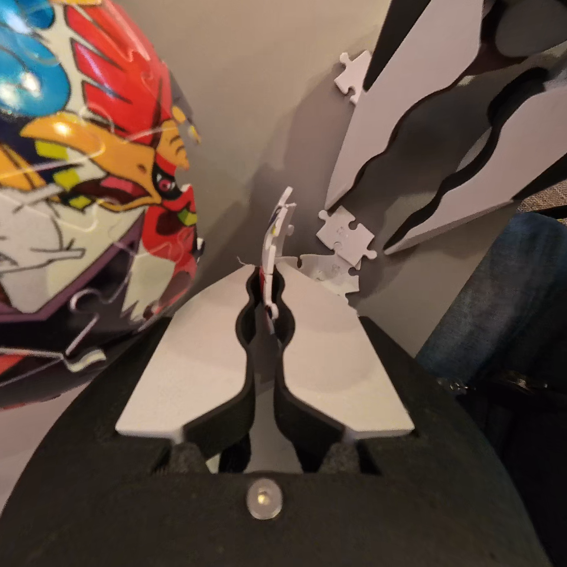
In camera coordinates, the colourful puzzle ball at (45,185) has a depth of 4.9 centimetres.
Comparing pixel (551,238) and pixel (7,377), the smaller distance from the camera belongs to pixel (7,377).
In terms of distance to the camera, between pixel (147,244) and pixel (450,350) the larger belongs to pixel (450,350).
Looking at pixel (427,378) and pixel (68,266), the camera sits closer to pixel (68,266).
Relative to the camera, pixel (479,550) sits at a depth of 4.4 centimetres.
